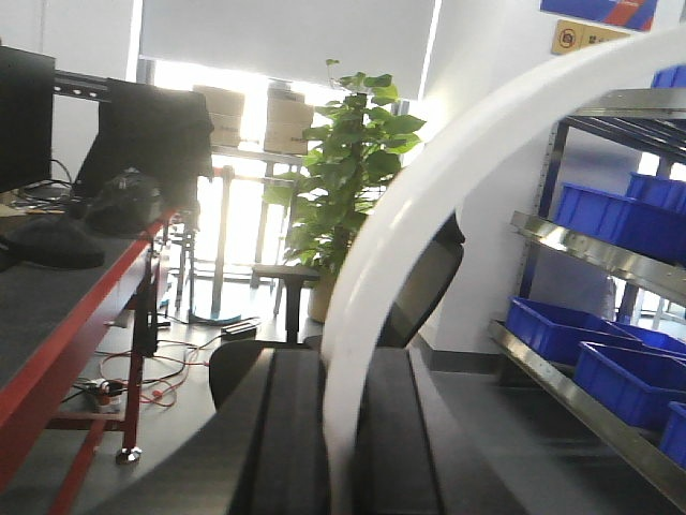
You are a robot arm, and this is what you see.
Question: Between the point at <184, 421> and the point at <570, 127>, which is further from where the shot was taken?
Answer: the point at <570, 127>

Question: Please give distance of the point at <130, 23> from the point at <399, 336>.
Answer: roughly 2.22 meters

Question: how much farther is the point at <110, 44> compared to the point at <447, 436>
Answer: roughly 2.67 meters

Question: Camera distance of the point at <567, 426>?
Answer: roughly 2.23 meters

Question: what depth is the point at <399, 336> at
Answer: roughly 1.46 meters

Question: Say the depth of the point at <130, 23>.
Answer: roughly 2.75 meters

